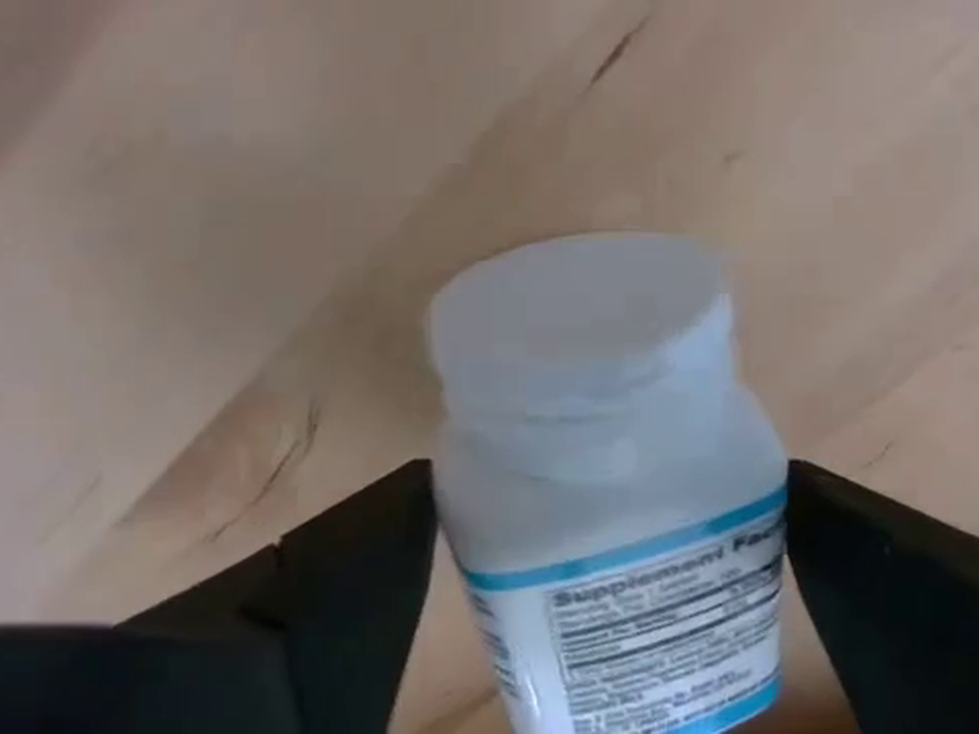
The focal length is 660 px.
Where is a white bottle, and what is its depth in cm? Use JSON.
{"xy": [610, 461], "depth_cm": 8.7}
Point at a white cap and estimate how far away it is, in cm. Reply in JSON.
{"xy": [588, 315], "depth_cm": 9.1}
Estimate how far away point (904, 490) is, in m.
0.150
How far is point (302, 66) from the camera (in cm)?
8.4
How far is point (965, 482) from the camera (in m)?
0.153
